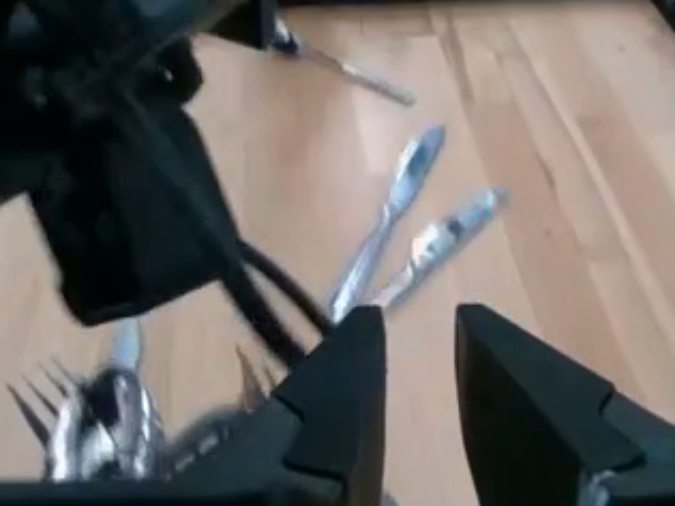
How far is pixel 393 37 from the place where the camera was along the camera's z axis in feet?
2.187

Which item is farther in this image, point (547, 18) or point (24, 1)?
point (547, 18)

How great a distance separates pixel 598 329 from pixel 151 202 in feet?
1.163

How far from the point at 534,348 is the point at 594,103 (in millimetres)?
571

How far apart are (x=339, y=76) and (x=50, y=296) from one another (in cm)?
31.4

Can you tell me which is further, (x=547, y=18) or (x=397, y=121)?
(x=547, y=18)

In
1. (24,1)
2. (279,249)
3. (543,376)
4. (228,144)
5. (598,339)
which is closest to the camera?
(543,376)

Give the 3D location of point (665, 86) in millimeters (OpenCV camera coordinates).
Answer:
(298, -151, 620)

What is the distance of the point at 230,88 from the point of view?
615 millimetres

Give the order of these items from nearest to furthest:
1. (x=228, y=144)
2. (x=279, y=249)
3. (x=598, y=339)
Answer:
1. (x=598, y=339)
2. (x=279, y=249)
3. (x=228, y=144)

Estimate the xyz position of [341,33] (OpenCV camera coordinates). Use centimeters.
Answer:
(0.5, -21.4, 67.1)

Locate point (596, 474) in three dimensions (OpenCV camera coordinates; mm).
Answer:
(23, 19, 62)

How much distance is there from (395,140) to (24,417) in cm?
33.7

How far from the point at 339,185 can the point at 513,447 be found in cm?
46.1

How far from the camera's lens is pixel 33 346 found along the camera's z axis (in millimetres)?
443

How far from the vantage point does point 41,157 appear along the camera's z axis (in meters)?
0.161

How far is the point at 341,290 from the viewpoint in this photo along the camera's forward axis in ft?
1.538

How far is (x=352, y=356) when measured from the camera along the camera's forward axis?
85 millimetres

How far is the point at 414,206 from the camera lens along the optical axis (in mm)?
522

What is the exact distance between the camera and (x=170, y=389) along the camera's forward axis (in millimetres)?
424

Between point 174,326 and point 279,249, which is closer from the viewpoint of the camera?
point 174,326

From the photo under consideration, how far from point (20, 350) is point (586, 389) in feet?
1.413

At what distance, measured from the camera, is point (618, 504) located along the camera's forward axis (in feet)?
0.190
